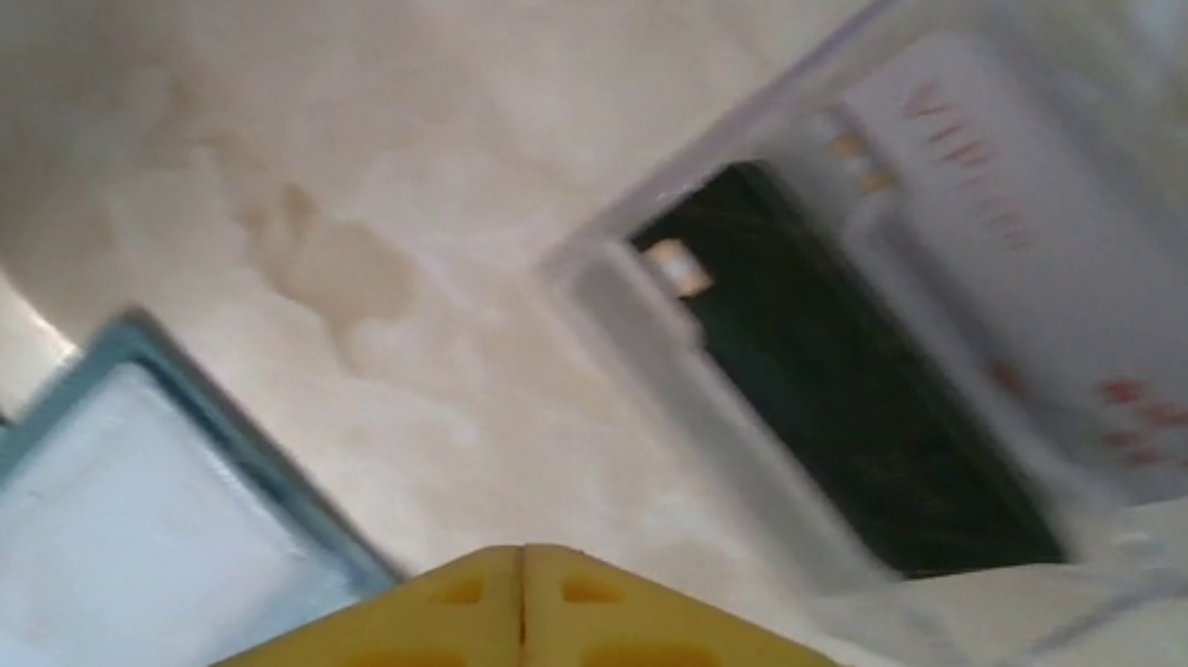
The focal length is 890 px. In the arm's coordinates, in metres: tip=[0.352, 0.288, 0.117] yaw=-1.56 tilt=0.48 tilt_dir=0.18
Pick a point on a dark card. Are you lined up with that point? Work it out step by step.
Dark card: at (837, 381)
Going straight down, the gripper lands at: (564, 422)
Gap right in the image ~ 0.050 m
Gap up in the image ~ 0.013 m
Image right, in the arm's axes = (cos(yaw), sin(yaw)) = (cos(-1.56), sin(-1.56)) = (0.011, -1.000)
Image up, in the arm's axes = (-sin(yaw), cos(yaw)) = (1.000, 0.011)
Move = gap right * image right + gap up * image up = 0.050 * (0.011, -1.000) + 0.013 * (1.000, 0.011) = (0.014, -0.050) m
Target = tip + move = (0.352, 0.288) + (0.014, -0.050) = (0.366, 0.238) m
Distance to move = sqrt(0.014**2 + (-0.050)**2) = 0.052 m
Lined up (within 0.02 m)? 0.052 >= 0.02, so no
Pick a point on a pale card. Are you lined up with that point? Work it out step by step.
Pale card: at (1062, 246)
Going straight down, the gripper lands at: (564, 422)
Gap right in the image ~ 0.083 m
Gap up in the image ~ 0.037 m
Image right, in the arm's axes = (cos(yaw), sin(yaw)) = (cos(-1.56), sin(-1.56)) = (0.011, -1.000)
Image up, in the arm's axes = (-sin(yaw), cos(yaw)) = (1.000, 0.011)
Move = gap right * image right + gap up * image up = 0.083 * (0.011, -1.000) + 0.037 * (1.000, 0.011) = (0.038, -0.083) m
Target = tip + move = (0.352, 0.288) + (0.038, -0.083) = (0.390, 0.205) m
Distance to move = sqrt(0.038**2 + (-0.083)**2) = 0.091 m
Lined up (within 0.02 m)? 0.091 >= 0.02, so no
